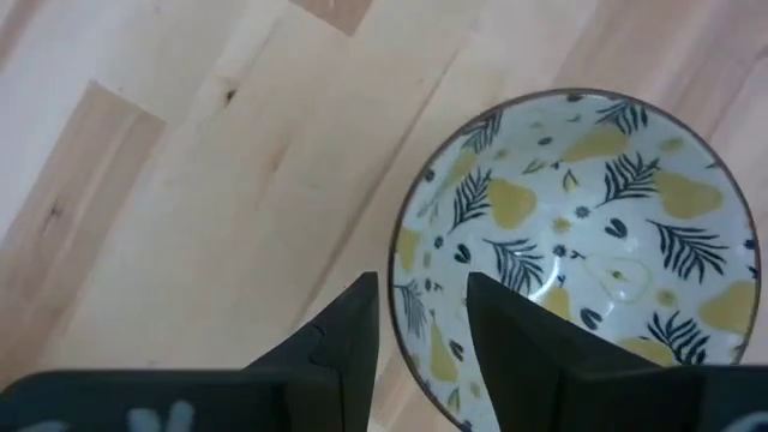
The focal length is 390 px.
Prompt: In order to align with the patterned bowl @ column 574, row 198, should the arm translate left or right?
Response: Right.

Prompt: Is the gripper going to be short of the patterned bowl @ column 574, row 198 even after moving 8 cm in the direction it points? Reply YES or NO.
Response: NO.

